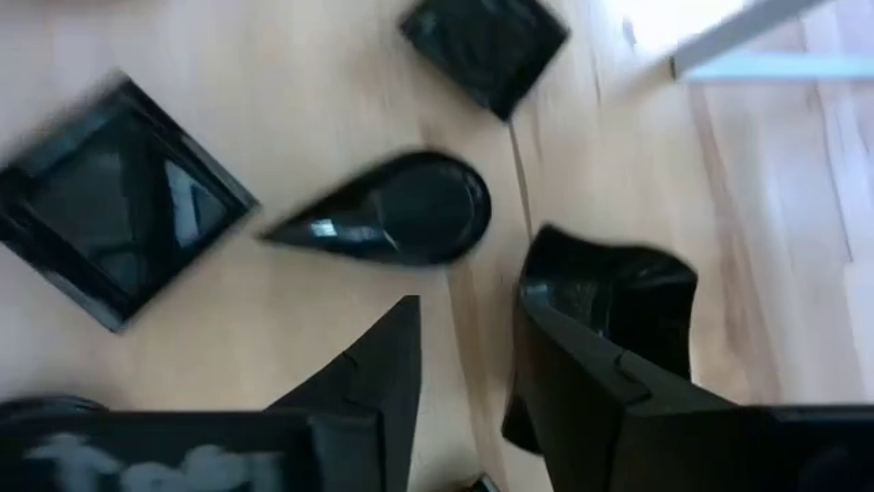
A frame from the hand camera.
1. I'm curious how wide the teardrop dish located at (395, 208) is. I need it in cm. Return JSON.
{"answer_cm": 3.7}
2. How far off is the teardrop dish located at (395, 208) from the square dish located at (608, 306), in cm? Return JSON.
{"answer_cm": 10.1}
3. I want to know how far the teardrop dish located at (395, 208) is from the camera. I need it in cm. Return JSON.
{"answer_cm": 17.6}
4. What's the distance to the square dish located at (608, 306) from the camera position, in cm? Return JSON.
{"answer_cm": 19.3}
